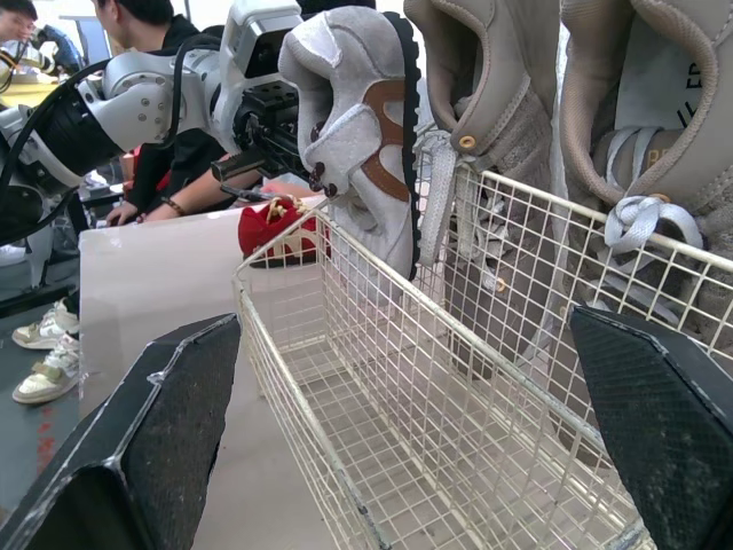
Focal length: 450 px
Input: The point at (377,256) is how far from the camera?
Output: around 25.1cm
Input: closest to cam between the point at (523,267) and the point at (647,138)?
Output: the point at (647,138)
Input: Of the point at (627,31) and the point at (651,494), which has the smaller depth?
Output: the point at (651,494)
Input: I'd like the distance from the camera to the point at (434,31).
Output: around 25.9cm
